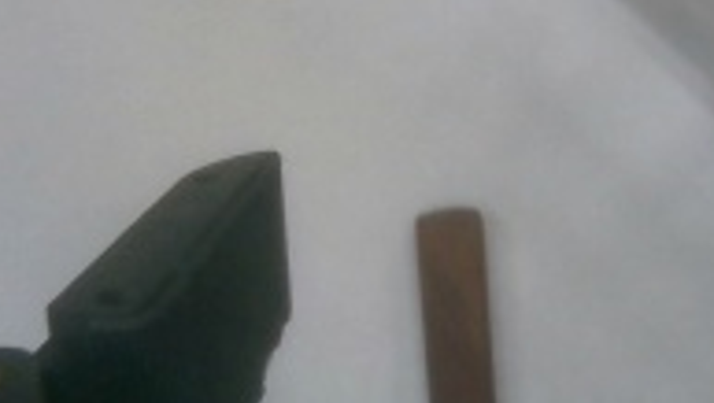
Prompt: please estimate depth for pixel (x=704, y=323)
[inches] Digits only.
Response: 7.3

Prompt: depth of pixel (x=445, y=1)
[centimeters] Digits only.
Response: 22.2

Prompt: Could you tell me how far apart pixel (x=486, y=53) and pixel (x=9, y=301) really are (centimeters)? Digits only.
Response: 13.8

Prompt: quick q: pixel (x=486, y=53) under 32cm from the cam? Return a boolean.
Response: True

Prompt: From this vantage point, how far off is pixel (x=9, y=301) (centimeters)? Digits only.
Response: 22.2

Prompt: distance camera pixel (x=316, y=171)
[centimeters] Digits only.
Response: 21.6

